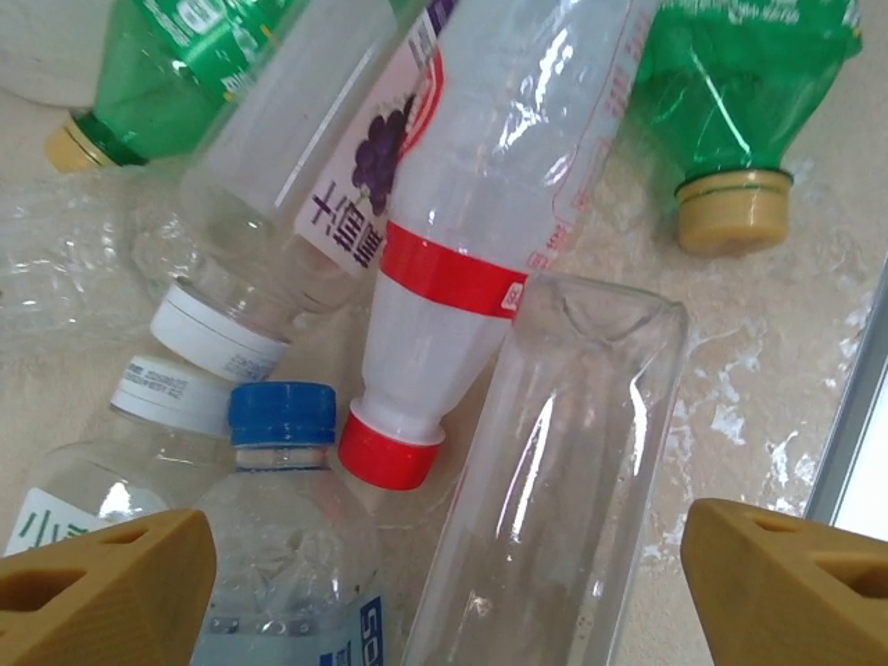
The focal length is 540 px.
Tracing a straight line with your finger from the white cap located at (208, 339) toward the yellow cap located at (736, 211), do you move right or left?
=> Right
If the gripper visits the white cap located at (208, 339) and then comes home, is the outward part of the trip rightward as seen from the wrist camera?
=> No
Cropping away the half of the image with the yellow cap located at (736, 211), which half would be kept, right or left?
=> Left
Pulling the blue cap located at (287, 412) to centre it in the picture: is the trailing edge its left or right side?
=> Left
Which side edge of the image, left or right, would the blue cap located at (287, 412) reach if pushed sideways along the longest route out?
=> Right
Suppose the image is rotated 180 degrees. Which of the blue cap located at (287, 412) or the yellow cap located at (736, 211) would end up nearer the top edge?
=> The blue cap
